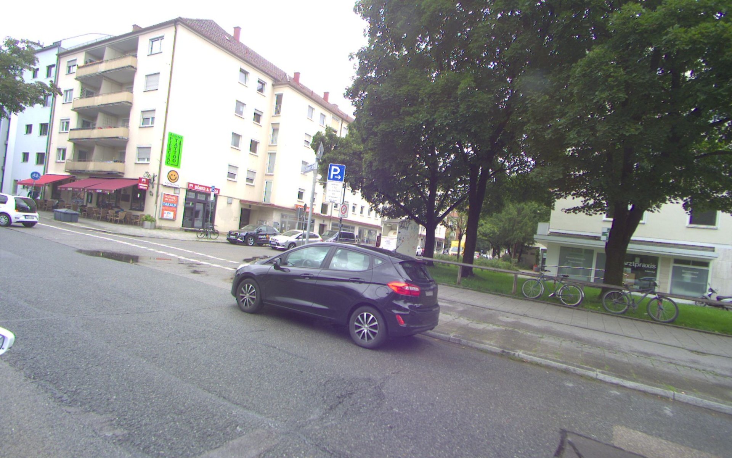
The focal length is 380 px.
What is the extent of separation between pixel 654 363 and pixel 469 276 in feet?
32.9

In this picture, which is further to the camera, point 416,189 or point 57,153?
point 57,153

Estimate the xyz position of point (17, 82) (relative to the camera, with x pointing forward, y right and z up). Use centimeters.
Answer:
(2311, -2149, 925)

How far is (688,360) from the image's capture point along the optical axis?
691 centimetres

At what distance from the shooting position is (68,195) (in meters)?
34.8

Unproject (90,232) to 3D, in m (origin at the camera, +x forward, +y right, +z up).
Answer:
(20.11, -14.83, 0.36)

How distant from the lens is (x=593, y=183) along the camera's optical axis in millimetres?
9758

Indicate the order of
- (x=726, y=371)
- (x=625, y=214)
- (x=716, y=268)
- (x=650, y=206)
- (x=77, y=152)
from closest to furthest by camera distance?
(x=726, y=371)
(x=650, y=206)
(x=625, y=214)
(x=716, y=268)
(x=77, y=152)

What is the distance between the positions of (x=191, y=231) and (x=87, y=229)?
25.8 ft

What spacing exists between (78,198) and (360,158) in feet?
98.6

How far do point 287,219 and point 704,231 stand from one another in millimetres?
31319

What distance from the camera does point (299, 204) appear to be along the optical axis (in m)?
37.9

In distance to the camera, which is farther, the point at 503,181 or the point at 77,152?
the point at 77,152

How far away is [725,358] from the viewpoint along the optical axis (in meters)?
7.31

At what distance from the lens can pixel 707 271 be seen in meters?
21.3

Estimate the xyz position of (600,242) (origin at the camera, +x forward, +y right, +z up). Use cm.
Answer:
(2316, 1433, -17)

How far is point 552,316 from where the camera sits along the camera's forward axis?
9617 mm

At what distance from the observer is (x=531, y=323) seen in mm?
8613

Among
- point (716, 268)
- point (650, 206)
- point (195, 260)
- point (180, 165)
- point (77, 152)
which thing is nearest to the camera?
point (650, 206)

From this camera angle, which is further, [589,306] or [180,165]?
[180,165]

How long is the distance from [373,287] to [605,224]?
928 inches

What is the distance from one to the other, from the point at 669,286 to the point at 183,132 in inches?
1342

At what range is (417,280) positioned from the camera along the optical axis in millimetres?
5627
